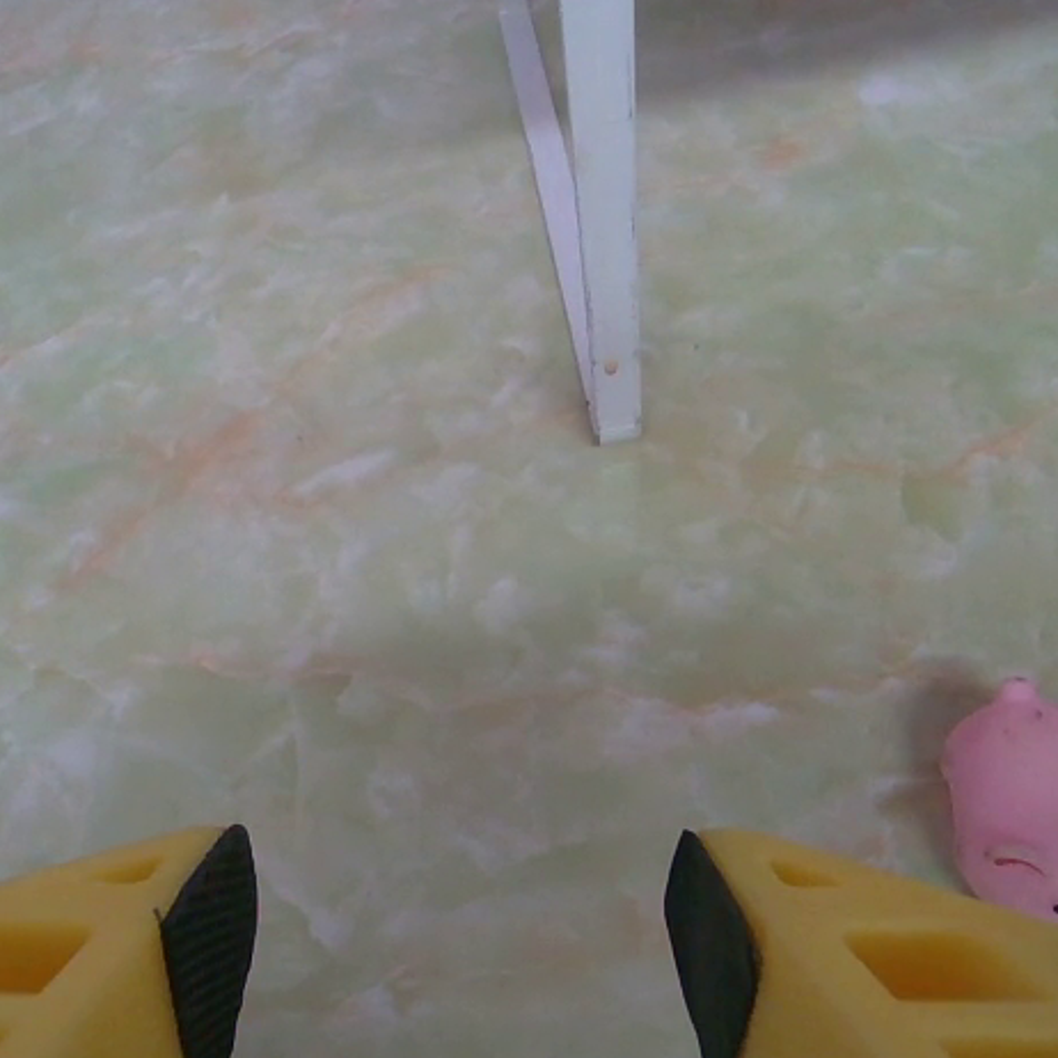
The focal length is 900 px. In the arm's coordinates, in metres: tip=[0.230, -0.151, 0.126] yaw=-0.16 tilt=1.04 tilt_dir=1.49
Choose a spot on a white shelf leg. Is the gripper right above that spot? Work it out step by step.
White shelf leg: at (603, 218)
Spot straight below the gripper: (535, 941)
Error right in the picture: about 0.023 m
Error up in the picture: about 0.122 m
Picture right, in the arm's axes = (cos(yaw), sin(yaw)) = (cos(-0.16), sin(-0.16)) = (0.987, -0.159)
Picture up, in the arm's axes = (-sin(yaw), cos(yaw)) = (0.159, 0.987)
Move = error right * picture right + error up * picture up = 0.023 * (0.987, -0.159) + 0.122 * (0.159, 0.987) = (0.042, 0.117) m
Target = tip + move = (0.230, -0.151) + (0.042, 0.117) = (0.272, -0.034) m
Length of the move = sqrt(0.042^2 + 0.117^2) = 0.124 m
Lined up (within 0.02 m)? 0.124 >= 0.02, so no
